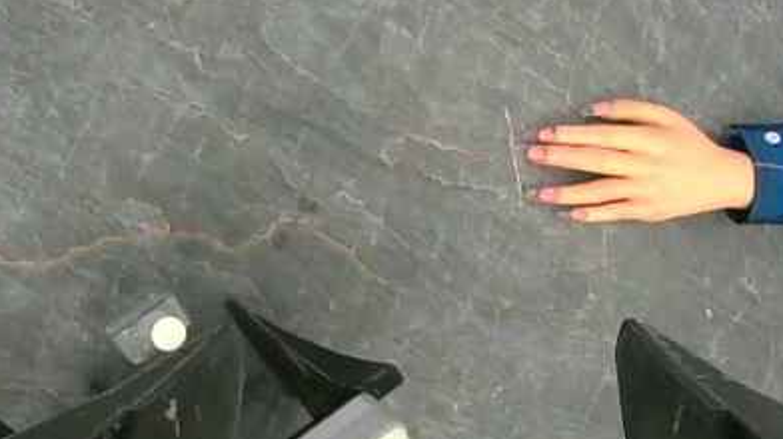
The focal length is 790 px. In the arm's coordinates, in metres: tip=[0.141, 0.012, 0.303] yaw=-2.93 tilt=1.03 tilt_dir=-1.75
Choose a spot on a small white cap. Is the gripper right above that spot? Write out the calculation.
Small white cap: pixel (170, 330)
Going straight down, the gripper lands at: (126, 303)
Offset right in the picture ≈ 0.009 m
Offset up in the picture ≈ -0.011 m
Picture right, in the arm's axes = (cos(yaw), sin(yaw)) = (cos(-2.93), sin(-2.93)) = (-0.978, -0.210)
Picture up, in the arm's axes = (-sin(yaw), cos(yaw)) = (0.210, -0.978)
Move = offset right × picture right + offset up × picture up = 0.009 × (-0.978, -0.210) + (-0.011) × (0.210, -0.978) = (-0.011, 0.009) m
Goal = tip + move = (0.141, 0.012) + (-0.011, 0.009) = (0.130, 0.021) m
Length of the move = √((-0.011)² + 0.009²) = 0.014 m
Lined up (within 0.02 m)? 0.014 < 0.02, so yes
